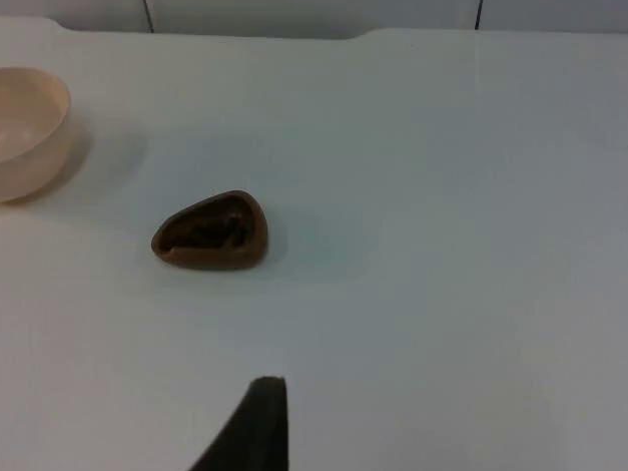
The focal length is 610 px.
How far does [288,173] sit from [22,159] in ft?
0.74

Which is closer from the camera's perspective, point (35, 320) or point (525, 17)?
point (35, 320)

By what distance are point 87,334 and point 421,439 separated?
25.6 centimetres

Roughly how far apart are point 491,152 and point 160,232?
12.35 inches

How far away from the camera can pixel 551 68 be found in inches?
26.42

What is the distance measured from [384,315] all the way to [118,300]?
20.9 centimetres

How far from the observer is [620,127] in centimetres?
59.9

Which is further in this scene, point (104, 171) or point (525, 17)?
point (525, 17)

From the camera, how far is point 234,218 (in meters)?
0.51

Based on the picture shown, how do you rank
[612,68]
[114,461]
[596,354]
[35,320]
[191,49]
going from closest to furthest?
[114,461]
[596,354]
[35,320]
[612,68]
[191,49]

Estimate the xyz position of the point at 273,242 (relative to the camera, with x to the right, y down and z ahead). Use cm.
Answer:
(-3.4, 0.6, 51.7)

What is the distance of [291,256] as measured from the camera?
1.660ft

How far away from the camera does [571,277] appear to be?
1.576 feet

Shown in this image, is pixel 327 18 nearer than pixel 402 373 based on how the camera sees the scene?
No

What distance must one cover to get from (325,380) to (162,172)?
270mm

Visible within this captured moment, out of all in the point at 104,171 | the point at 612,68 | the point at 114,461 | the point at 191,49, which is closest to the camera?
the point at 114,461

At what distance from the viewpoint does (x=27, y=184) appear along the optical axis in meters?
0.53

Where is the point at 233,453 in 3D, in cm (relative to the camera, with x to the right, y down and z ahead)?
(-1.2, 3.1, 8.8)

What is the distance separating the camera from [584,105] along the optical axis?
62.4 cm

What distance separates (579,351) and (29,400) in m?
0.39

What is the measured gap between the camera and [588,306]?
1.512 ft

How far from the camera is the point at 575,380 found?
42.0 cm

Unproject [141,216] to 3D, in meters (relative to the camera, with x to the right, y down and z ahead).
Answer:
(-0.153, -0.016, 0.543)
